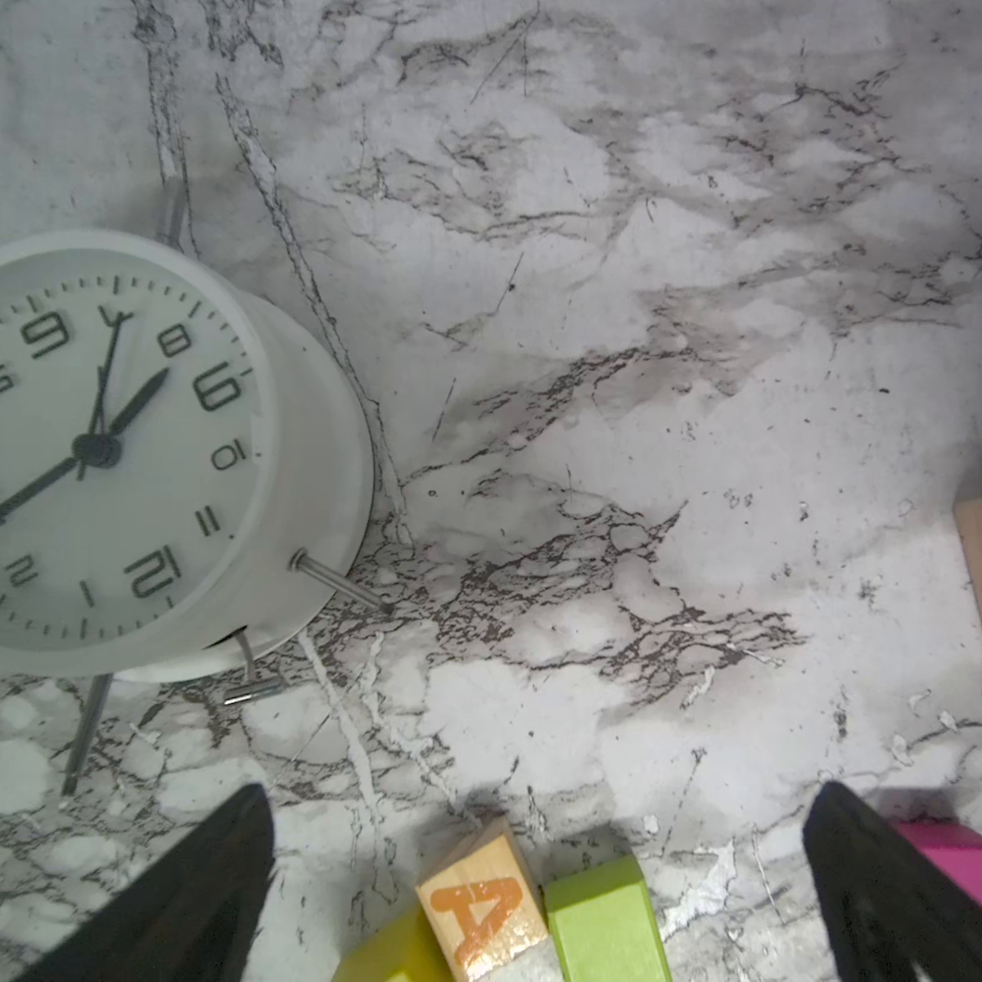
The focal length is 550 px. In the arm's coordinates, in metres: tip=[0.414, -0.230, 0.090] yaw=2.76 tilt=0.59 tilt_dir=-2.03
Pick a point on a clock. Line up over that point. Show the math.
Clock: pixel (105, 444)
Spot straight below the gripper: (516, 707)
Error right in the picture ≈ -0.104 m
Error up in the picture ≈ 0.070 m
Picture right, in the arm's axes = (cos(yaw), sin(yaw)) = (cos(2.76), sin(2.76)) = (-0.928, 0.372)
Picture up, in the arm's axes = (-sin(yaw), cos(yaw)) = (-0.372, -0.928)
Move = error right · picture right + error up · picture up = -0.104 · (-0.928, 0.372) + 0.070 · (-0.372, -0.928) = (0.070, -0.104) m
Target = tip + move = (0.414, -0.230) + (0.070, -0.104) = (0.484, -0.334) m
Length of the move = √(0.070² + (-0.104)²) = 0.125 m
Lined up already (within 0.02 m)? 0.125 ≥ 0.02, so no
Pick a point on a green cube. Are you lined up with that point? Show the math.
Green cube: pixel (596, 905)
Spot straight below the gripper: (516, 707)
Error right in the picture ≈ 0.022 m
Error up in the picture ≈ -0.049 m
Picture right, in the arm's axes = (cos(yaw), sin(yaw)) = (cos(2.76), sin(2.76)) = (-0.928, 0.372)
Picture up, in the arm's axes = (-sin(yaw), cos(yaw)) = (-0.372, -0.928)
Move = error right · picture right + error up · picture up = 0.022 · (-0.928, 0.372) + (-0.049) · (-0.372, -0.928) = (-0.002, 0.054) m
Target = tip + move = (0.414, -0.230) + (-0.002, 0.054) = (0.412, -0.176) m
Length of the move = √((-0.002)² + 0.054²) = 0.054 m
Lined up (within 0.02 m)? 0.054 ≥ 0.02, so no
